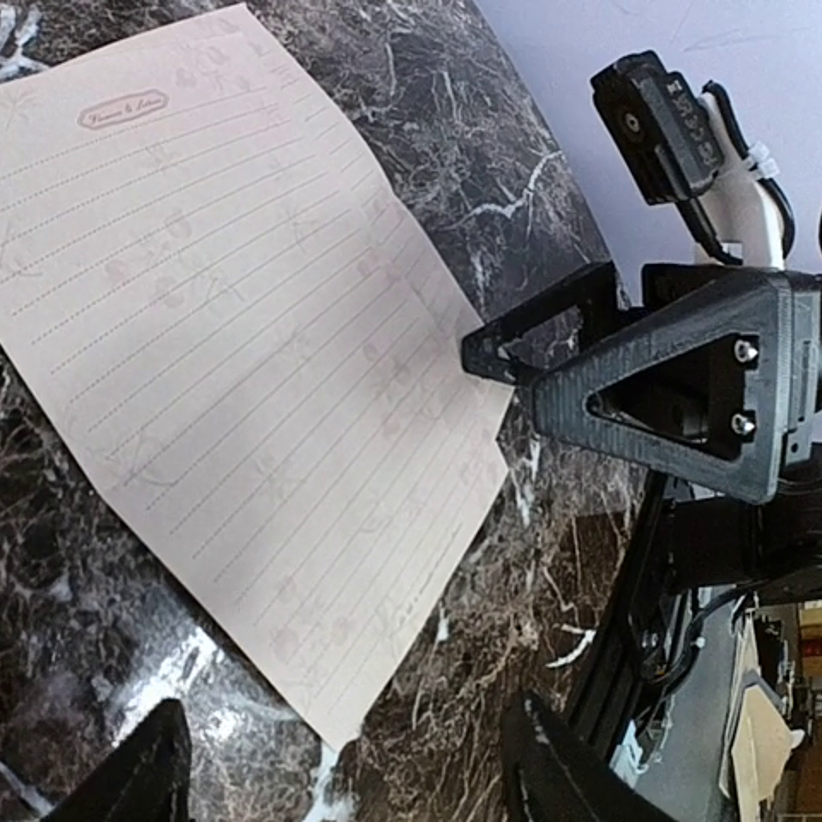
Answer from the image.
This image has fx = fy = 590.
end effector centering move for the sheet located at (x=190, y=257):
Left: 4.3 cm and up: 6.3 cm
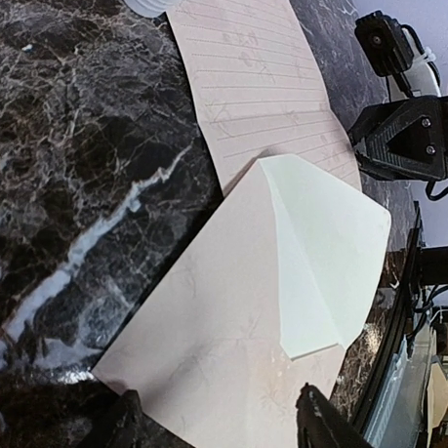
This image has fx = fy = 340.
end effector centering move for the sheet located at (x=259, y=93):
Right: 2.2 cm and up: 8.4 cm
